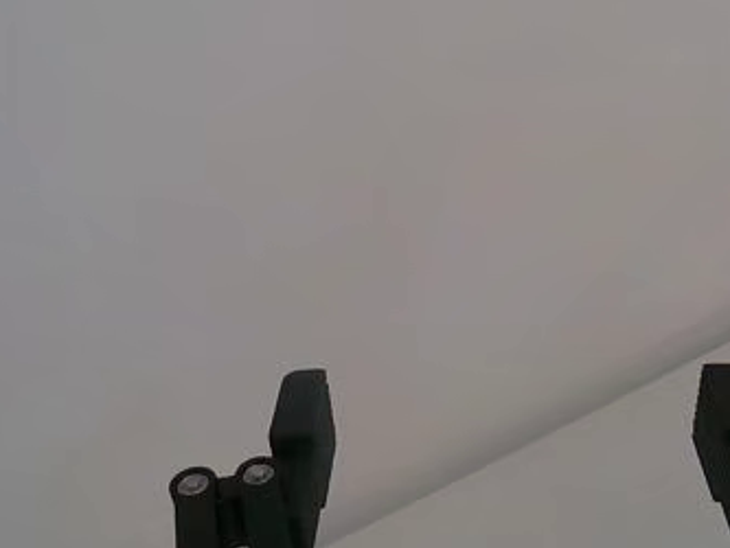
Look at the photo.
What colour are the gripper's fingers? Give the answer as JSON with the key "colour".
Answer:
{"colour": "black"}
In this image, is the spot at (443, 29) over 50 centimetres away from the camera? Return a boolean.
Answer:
False
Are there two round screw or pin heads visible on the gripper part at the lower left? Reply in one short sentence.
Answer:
Yes, two round metallic heads can be seen there.
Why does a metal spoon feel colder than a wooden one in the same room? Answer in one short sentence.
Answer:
Metal conducts heat away from your hand faster than wood does.
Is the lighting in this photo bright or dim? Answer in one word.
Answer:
Dim
